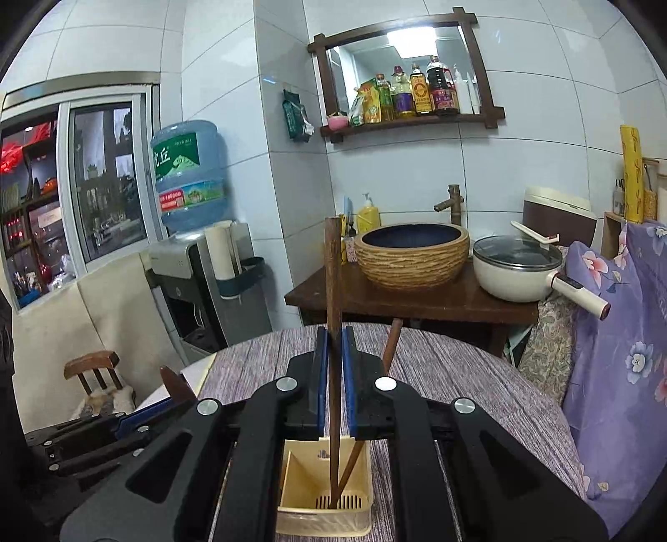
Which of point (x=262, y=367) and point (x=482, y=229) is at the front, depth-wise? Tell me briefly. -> Of point (x=262, y=367) and point (x=482, y=229), the one in front from the camera's view is point (x=262, y=367).
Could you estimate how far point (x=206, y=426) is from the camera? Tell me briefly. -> In camera coordinates, point (x=206, y=426) has a depth of 55 millimetres.
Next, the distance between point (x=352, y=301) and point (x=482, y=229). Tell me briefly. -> The vector from point (x=352, y=301) to point (x=482, y=229) has a length of 627 millimetres.
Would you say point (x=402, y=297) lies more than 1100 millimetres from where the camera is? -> No.
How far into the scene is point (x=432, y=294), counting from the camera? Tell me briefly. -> In camera coordinates, point (x=432, y=294) has a depth of 701 millimetres.
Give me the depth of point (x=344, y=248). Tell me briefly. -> The range from the camera to point (x=344, y=248) is 1055 millimetres.
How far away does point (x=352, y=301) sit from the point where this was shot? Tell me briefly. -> Point (x=352, y=301) appears at a camera distance of 748 millimetres.
